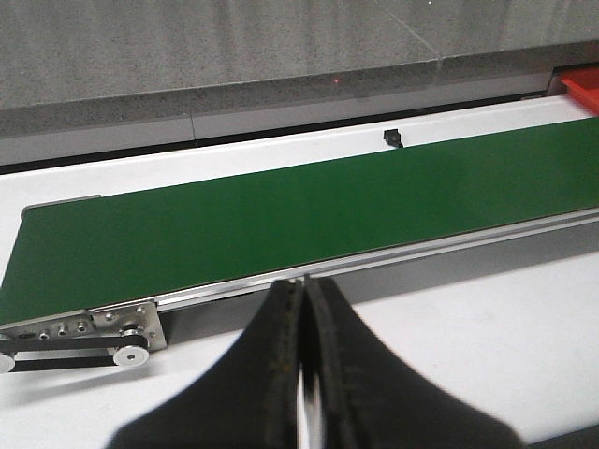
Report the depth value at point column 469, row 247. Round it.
44 centimeters
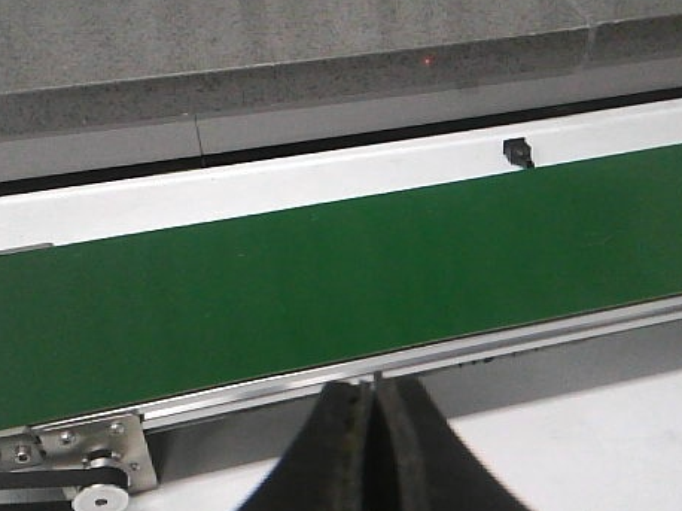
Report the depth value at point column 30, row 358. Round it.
42 centimeters
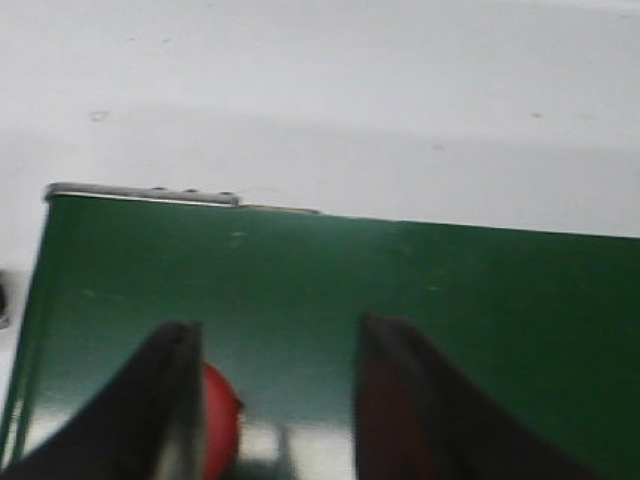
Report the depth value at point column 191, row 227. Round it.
29 centimeters
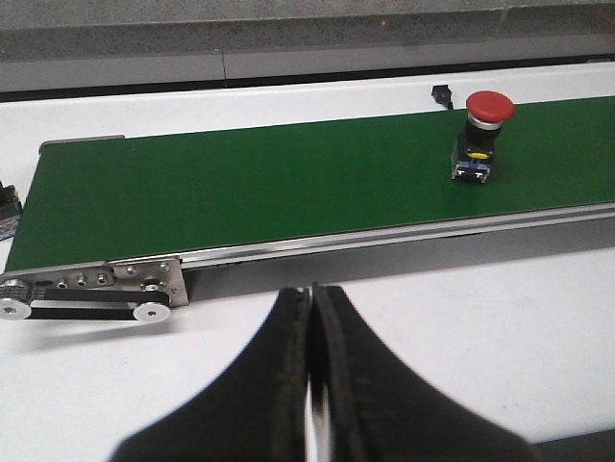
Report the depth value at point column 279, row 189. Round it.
42 centimeters
